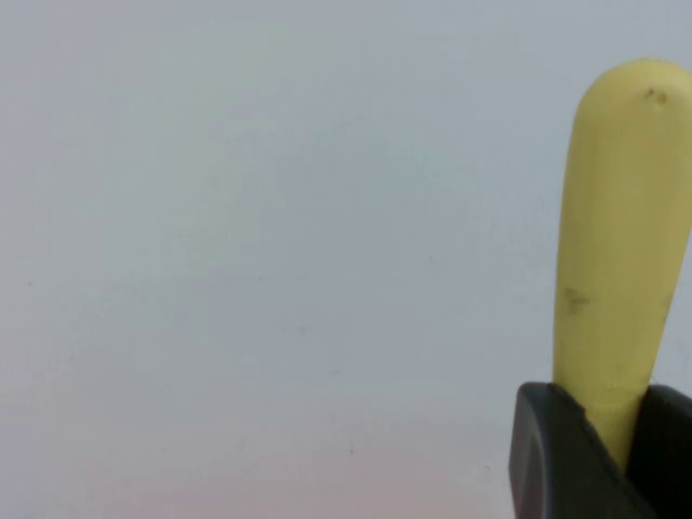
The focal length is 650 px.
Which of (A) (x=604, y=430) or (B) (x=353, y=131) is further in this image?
(B) (x=353, y=131)

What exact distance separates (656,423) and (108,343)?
21.3 cm

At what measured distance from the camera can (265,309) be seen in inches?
10.88

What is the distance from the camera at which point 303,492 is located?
29.8cm

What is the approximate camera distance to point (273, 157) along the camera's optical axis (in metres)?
0.273

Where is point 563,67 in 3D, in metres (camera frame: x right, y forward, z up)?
(0.102, 0.304, 0.093)

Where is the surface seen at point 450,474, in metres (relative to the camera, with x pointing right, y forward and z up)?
(0.054, 0.329, -0.103)

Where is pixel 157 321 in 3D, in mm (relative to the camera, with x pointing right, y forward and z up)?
(-75, 266, -22)

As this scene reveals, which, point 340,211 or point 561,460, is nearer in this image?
point 561,460

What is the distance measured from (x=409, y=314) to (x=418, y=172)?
0.065m

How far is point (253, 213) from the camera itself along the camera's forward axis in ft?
0.893

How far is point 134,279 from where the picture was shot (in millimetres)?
262

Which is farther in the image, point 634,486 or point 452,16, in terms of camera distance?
point 452,16

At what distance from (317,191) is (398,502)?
159 mm

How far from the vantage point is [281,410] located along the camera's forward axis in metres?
0.285

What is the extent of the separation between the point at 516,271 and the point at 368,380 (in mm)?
90

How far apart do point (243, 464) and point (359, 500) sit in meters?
0.064

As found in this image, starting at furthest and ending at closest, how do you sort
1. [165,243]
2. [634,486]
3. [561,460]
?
1. [165,243]
2. [634,486]
3. [561,460]

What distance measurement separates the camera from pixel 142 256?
26.2 cm

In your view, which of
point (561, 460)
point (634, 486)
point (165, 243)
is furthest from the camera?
point (165, 243)

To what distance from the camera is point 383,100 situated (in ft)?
0.936

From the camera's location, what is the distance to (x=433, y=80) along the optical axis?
0.952ft

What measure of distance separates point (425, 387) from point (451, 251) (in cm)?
6.7
